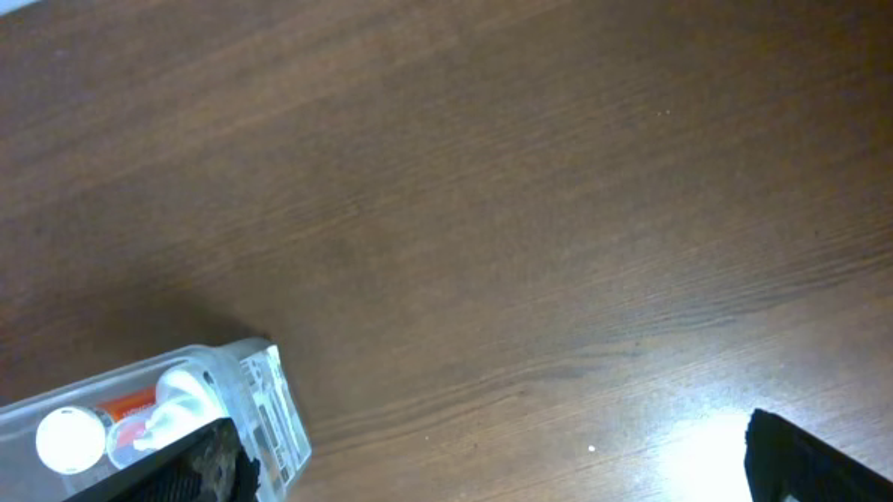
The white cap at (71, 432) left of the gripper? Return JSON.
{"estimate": true}
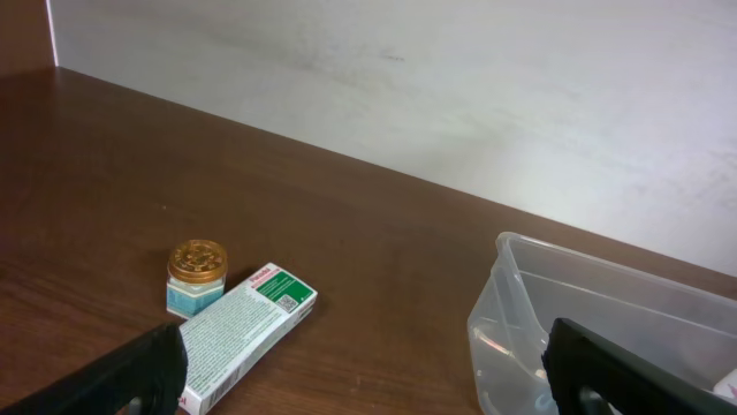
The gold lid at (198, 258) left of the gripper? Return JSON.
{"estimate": true}
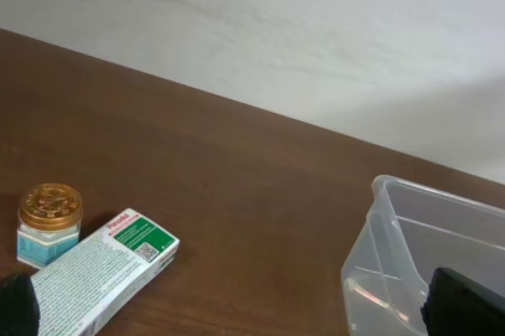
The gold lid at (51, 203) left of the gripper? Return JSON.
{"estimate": true}
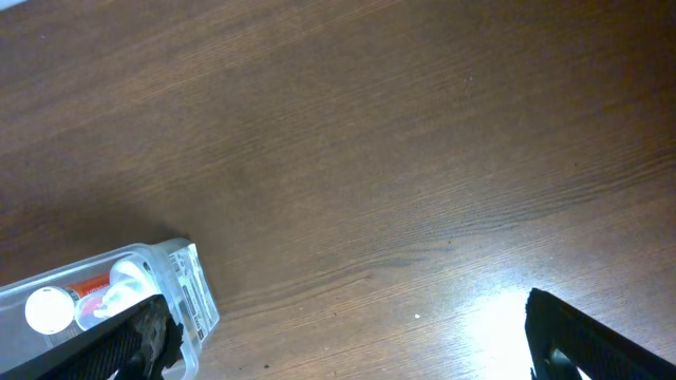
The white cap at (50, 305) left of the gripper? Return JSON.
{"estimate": true}
